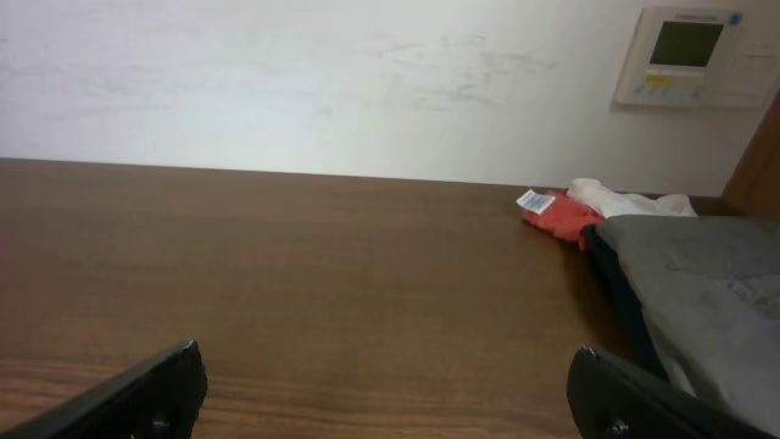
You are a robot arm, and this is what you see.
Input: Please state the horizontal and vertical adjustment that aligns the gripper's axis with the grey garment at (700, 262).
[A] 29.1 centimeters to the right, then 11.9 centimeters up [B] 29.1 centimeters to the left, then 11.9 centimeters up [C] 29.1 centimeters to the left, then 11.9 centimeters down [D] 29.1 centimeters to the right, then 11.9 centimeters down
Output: D
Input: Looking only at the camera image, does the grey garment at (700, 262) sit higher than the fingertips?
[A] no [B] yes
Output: B
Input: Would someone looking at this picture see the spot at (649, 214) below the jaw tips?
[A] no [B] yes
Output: A
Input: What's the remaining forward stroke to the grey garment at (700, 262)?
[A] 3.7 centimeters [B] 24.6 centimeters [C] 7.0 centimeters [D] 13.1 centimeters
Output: B
